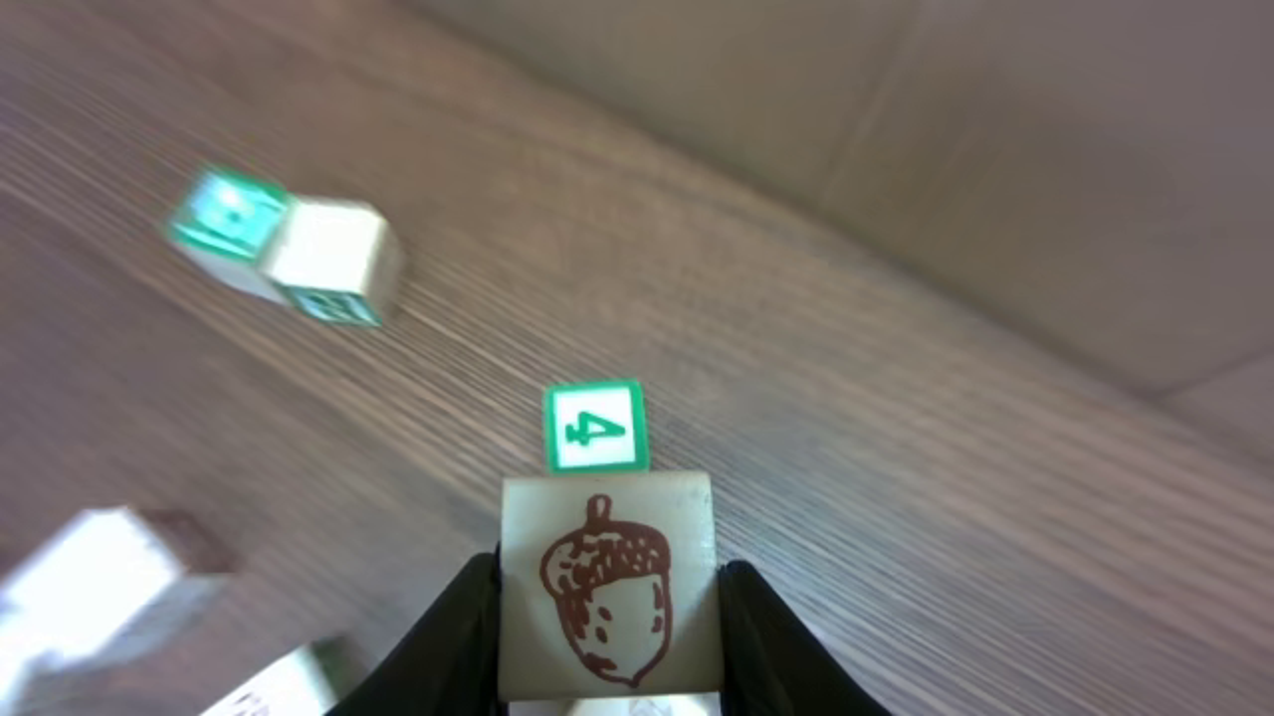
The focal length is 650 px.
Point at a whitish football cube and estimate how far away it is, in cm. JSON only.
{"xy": [333, 265], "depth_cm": 21.2}
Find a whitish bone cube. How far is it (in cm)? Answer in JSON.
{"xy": [608, 537], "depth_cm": 9.0}
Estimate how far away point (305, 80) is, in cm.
28.1
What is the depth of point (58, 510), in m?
0.21
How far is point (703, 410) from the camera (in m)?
0.23
